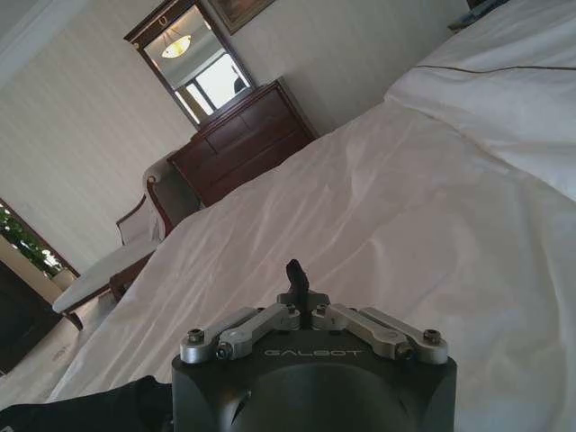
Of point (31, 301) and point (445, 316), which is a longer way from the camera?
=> Point (31, 301) is the farther one.
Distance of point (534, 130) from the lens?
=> 51.2 cm, roughly.
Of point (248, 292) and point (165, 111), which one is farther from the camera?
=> Point (165, 111), it's more distant.
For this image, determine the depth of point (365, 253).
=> 54.5 cm or so.
